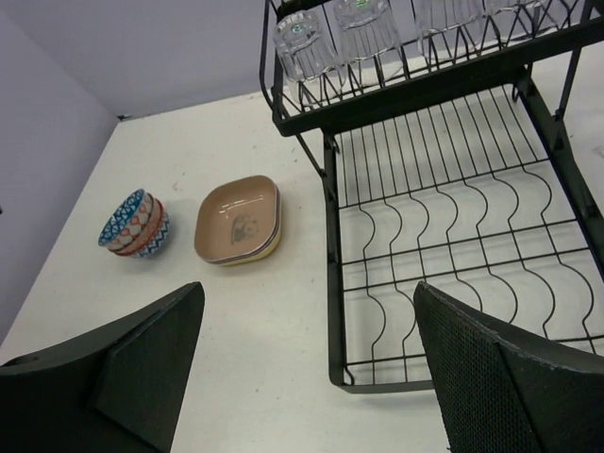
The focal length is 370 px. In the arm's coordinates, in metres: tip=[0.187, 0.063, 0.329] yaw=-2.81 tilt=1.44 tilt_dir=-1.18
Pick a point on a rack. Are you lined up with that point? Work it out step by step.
Rack: pixel (456, 189)
Going straight down, the gripper lands at: (414, 385)
Offset right in the image: about 0.083 m
Offset up in the image: about 0.245 m
Image right, in the arm's axes = (cos(yaw), sin(yaw)) = (cos(-2.81), sin(-2.81)) = (-0.946, -0.326)
Image up, in the arm's axes = (-sin(yaw), cos(yaw)) = (0.326, -0.946)
Move = offset right * image right + offset up * image up = 0.083 * (-0.946, -0.326) + 0.245 * (0.326, -0.946) = (0.001, -0.259) m
New position = tip + move = (0.187, 0.063) + (0.001, -0.259) = (0.188, -0.196) m
Length of the move = sqrt(0.001^2 + (-0.259)^2) = 0.259 m
Lined up (within 0.02 m)? 0.259 >= 0.02, so no
